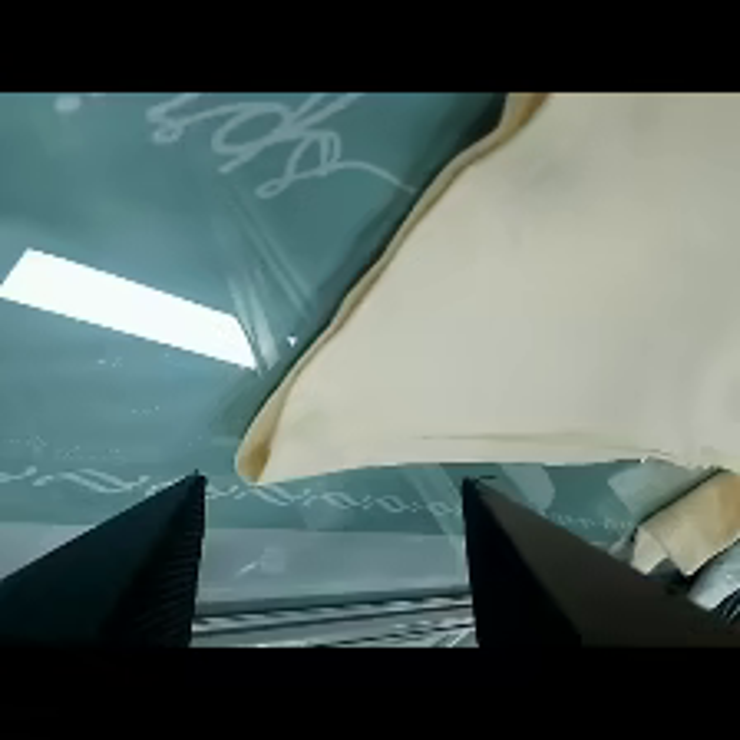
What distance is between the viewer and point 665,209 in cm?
26.0

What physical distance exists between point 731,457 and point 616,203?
310mm

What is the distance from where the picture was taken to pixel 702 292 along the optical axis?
316 mm

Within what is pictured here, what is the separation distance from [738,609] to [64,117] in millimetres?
874

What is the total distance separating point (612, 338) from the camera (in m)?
0.307

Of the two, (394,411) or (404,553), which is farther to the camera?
(404,553)

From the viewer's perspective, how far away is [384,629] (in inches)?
17.00

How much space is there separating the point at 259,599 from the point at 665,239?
209mm

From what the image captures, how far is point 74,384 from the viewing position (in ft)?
0.622

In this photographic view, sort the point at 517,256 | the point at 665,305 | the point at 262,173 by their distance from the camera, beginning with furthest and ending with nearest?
the point at 665,305 > the point at 517,256 > the point at 262,173

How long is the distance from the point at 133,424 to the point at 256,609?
152 millimetres

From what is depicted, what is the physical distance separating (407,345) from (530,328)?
0.052 metres

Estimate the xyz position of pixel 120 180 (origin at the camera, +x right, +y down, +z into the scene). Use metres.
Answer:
(-0.044, -0.040, 0.156)

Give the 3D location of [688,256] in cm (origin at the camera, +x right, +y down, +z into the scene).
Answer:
(12.5, -4.6, 28.9)

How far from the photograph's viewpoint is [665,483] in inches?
19.30

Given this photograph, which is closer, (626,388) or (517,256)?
(517,256)

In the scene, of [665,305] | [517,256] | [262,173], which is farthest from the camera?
[665,305]

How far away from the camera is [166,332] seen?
19.2 cm

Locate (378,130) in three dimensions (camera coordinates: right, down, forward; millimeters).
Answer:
(8, -57, 178)

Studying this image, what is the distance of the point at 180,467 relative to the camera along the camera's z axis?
235mm

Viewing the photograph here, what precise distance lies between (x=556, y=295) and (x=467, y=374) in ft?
0.131

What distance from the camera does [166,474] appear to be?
235mm

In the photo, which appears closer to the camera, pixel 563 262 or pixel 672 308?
pixel 563 262
